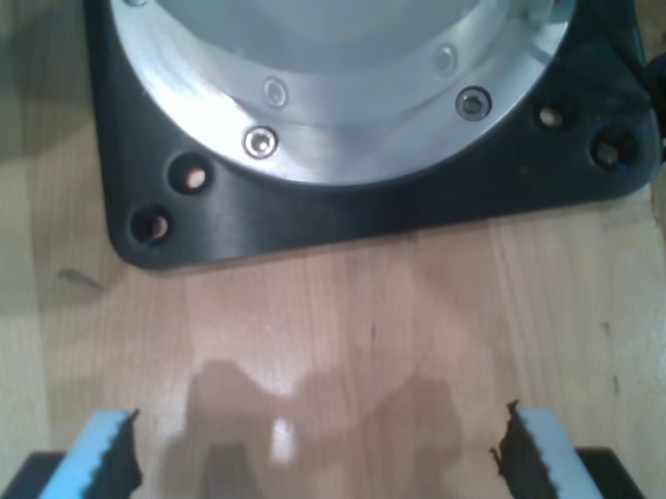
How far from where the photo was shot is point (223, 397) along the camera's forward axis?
0.17 metres

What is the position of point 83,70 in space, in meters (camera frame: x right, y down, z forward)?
(-0.072, -0.053, 0.184)

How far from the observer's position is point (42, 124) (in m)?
0.18

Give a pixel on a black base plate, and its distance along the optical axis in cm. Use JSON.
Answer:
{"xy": [343, 224], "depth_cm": 16.7}

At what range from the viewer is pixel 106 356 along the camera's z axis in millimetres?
176

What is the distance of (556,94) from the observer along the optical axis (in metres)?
0.15

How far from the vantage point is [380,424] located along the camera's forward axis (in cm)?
16.6

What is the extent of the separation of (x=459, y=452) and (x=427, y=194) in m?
0.07

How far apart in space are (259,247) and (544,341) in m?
0.08

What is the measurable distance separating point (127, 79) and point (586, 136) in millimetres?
123

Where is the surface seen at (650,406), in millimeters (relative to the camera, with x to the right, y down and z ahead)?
(79, 38, 160)

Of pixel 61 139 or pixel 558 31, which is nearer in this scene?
pixel 558 31

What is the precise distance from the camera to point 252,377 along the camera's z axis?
0.561 ft

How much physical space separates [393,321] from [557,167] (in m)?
0.06

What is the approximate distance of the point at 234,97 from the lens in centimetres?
14.0

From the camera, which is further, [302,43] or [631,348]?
[631,348]

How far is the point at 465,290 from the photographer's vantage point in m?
0.17
